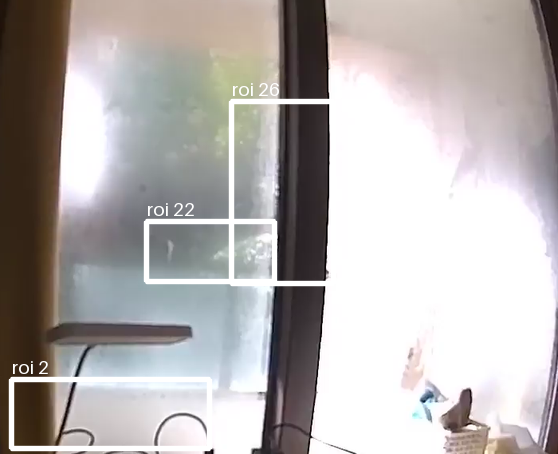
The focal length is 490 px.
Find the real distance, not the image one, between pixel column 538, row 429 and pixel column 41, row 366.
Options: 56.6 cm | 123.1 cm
123.1 cm

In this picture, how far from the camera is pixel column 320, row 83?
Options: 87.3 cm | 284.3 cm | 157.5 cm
87.3 cm

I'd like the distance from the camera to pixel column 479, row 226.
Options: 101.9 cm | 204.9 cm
101.9 cm

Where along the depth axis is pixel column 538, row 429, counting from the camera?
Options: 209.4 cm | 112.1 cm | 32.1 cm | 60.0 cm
112.1 cm

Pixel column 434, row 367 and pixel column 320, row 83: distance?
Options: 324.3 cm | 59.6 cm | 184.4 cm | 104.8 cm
59.6 cm

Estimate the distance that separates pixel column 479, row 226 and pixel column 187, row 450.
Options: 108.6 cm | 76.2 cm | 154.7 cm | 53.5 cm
76.2 cm

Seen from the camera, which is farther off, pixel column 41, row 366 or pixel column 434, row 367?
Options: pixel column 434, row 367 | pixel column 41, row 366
pixel column 434, row 367

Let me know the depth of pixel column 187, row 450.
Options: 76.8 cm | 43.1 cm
76.8 cm

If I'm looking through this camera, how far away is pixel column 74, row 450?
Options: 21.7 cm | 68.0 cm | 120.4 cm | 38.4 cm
68.0 cm

